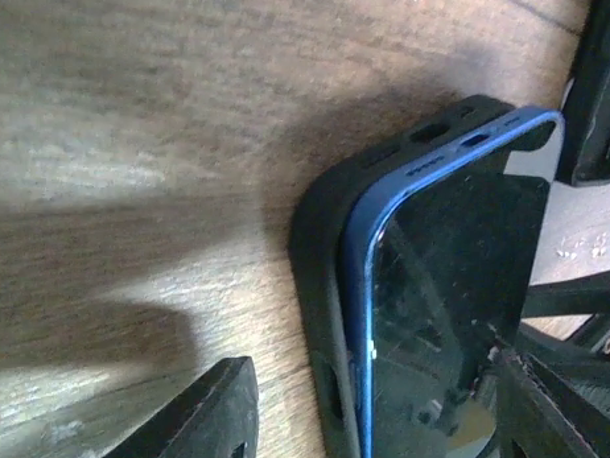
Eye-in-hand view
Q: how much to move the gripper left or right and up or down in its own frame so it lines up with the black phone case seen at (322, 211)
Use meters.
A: Move 0.010 meters to the left and 0.027 meters up.
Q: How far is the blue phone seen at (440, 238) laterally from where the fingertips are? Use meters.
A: My estimate is 0.013 meters to the right.
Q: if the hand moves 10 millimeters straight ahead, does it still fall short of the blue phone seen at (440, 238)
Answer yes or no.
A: yes
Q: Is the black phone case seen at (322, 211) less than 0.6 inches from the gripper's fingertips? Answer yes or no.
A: no
